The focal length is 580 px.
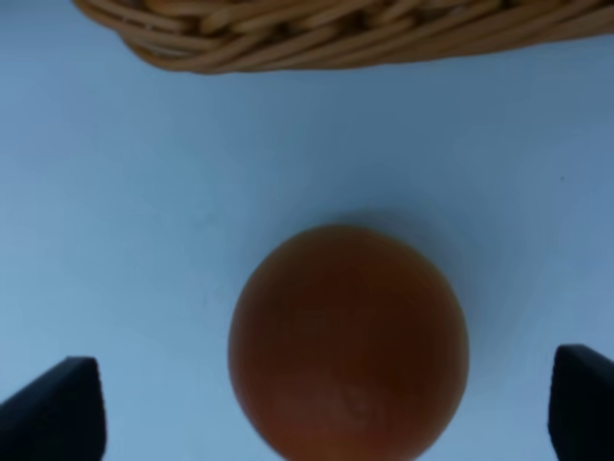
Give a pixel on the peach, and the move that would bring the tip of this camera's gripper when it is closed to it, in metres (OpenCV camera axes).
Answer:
(350, 340), offset (0.006, -0.006, 0.018)

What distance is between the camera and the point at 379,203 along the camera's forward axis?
180mm

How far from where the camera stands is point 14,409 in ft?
0.311

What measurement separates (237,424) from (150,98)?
10.8 cm

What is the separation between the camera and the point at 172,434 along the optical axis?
18.8cm

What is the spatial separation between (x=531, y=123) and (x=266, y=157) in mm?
82

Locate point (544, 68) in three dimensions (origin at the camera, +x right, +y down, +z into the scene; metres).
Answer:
(0.072, -0.050, 0.175)

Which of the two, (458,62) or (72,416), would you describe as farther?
(458,62)

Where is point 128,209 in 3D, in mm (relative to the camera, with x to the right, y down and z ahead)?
(-57, -8, 187)

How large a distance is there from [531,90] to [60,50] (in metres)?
0.148

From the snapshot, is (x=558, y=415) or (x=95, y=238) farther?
(x=95, y=238)

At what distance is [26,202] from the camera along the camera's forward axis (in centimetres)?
19.0

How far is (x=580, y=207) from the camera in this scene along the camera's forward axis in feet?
0.576

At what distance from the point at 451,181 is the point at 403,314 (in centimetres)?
5.6

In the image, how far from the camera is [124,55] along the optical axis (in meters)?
0.186

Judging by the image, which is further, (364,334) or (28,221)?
(28,221)

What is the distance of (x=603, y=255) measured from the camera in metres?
0.176

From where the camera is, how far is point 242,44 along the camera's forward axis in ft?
0.368
